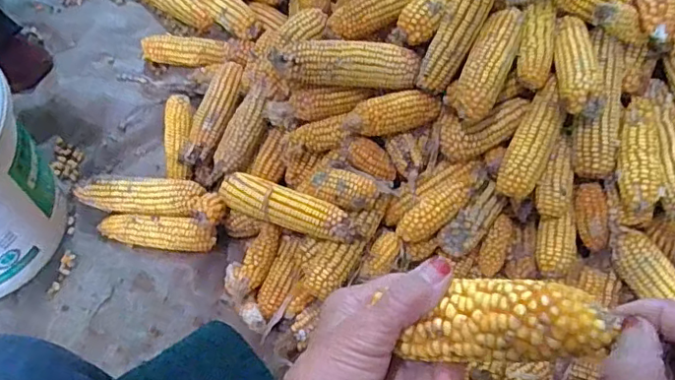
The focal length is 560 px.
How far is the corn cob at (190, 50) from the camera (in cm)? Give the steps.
Opposite edges: (140, 46), (228, 55)
Actual size ≈ 13.2 cm
Apparent size = √((228 − 140)² + (55 − 46)²) = 88 px
Depth = focal length × actual size ÷ apparent size = 560 × 13.2 ÷ 88 = 84.0 cm
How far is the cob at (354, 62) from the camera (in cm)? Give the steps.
Opposite edges: (269, 59), (419, 67)
Actual size ≈ 18.1 cm
Apparent size = √((419 − 269)² + (67 − 59)²) = 150 px
Depth = focal length × actual size ÷ apparent size = 560 × 18.1 ÷ 150 = 67.6 cm
